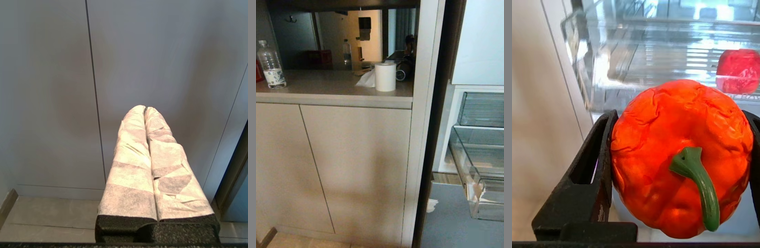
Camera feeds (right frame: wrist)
Please report the distance between the lens and the spot at pixel (543, 22). -> 58.2 cm.
Check if the spot at pixel (729, 72) is closer to camera than the spot at pixel (751, 223). Answer yes or no. -> Yes.
Is the spot at pixel (539, 199) at less than 58 cm from the camera? Answer yes or no. -> No.
How much distance lies between the spot at pixel (543, 22) and the spot at pixel (729, 72), point to point? -> 47.9 cm.
The spot at pixel (539, 199) and the spot at pixel (751, 223): distance? -> 103.1 cm.
